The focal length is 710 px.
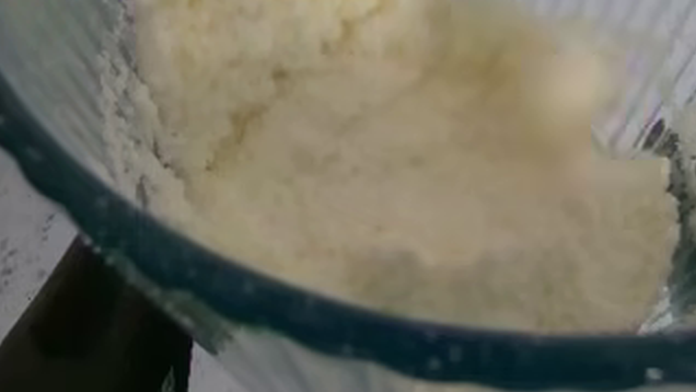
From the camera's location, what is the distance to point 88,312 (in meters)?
0.085

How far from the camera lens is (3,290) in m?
0.216

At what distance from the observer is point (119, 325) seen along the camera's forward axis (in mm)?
84

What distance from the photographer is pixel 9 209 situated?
21.1cm

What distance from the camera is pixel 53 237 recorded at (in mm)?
230

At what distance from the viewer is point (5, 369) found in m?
0.078
